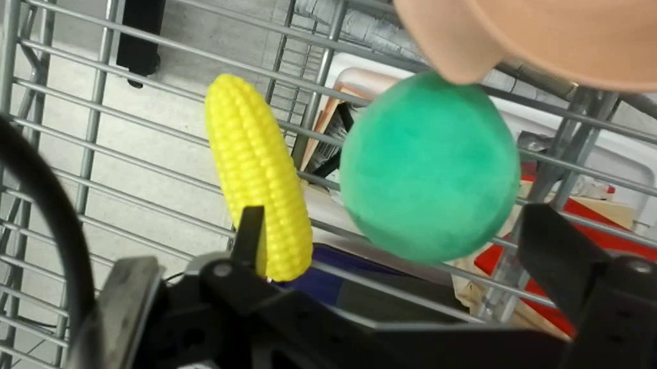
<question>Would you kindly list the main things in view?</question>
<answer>Corn cob, round object, wire rack, gripper, pinkish-beige item</answer>
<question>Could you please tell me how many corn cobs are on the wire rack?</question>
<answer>There is one corn cob on the wire rack.</answer>
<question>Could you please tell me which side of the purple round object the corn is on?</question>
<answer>The round object is actually green, and the corn is to its left.</answer>
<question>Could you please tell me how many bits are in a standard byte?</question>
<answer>Eight bits</answer>
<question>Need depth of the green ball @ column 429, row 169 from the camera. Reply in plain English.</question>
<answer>163 mm or so.</answer>
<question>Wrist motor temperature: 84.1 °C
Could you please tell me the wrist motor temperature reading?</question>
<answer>84.1 °C</answer>
